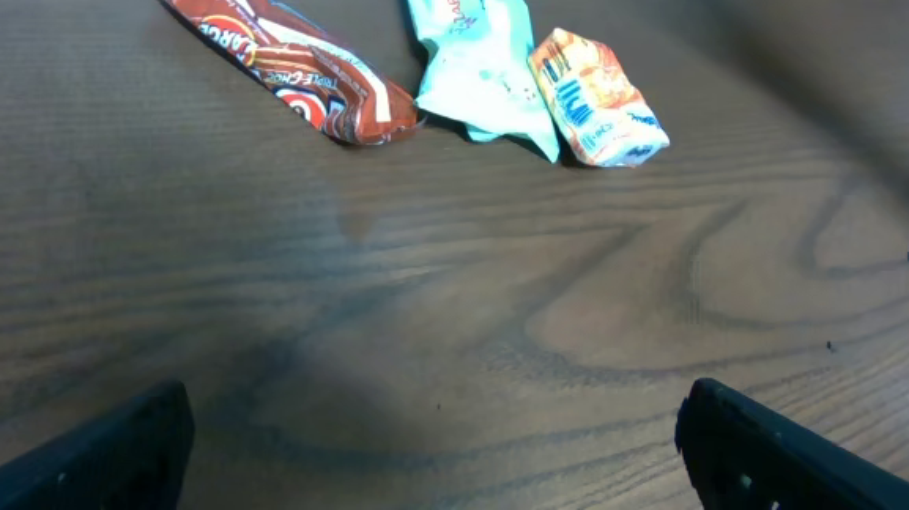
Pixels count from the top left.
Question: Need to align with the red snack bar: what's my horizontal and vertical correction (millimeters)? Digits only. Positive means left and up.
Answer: (73, 37)

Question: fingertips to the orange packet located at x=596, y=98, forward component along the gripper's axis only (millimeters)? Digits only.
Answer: 186

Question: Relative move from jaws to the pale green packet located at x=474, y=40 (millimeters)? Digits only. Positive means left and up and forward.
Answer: (-22, 44, 205)

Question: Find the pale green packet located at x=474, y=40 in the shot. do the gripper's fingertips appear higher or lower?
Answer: lower

